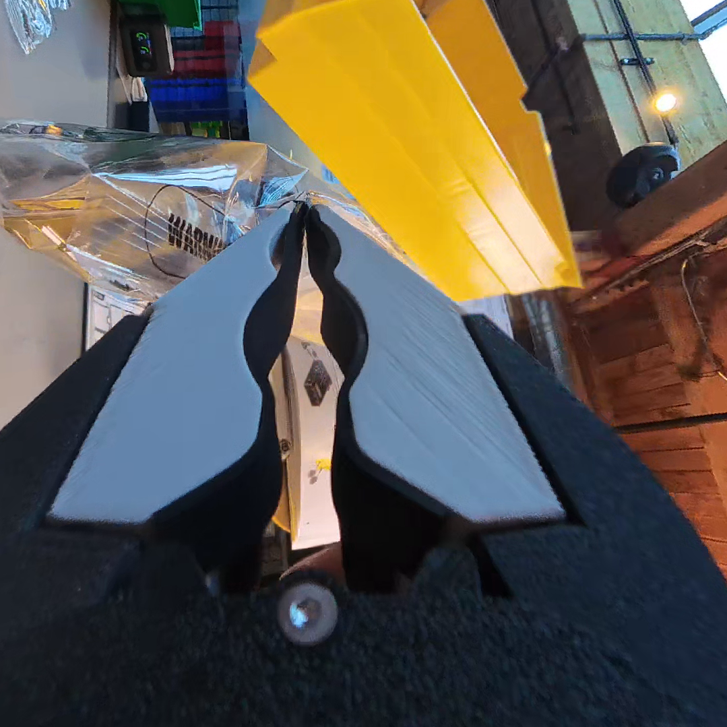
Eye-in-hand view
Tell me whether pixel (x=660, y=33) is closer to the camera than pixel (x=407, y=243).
No.

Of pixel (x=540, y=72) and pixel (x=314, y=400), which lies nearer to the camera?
Pixel (x=314, y=400).

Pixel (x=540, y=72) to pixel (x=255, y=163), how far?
474.7 cm.

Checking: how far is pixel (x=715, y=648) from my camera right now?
6.3 cm.

